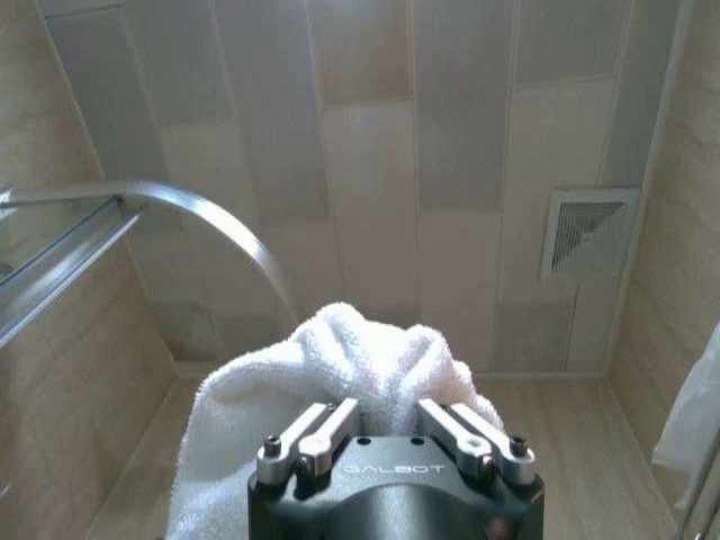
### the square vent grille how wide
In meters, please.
0.29 metres.

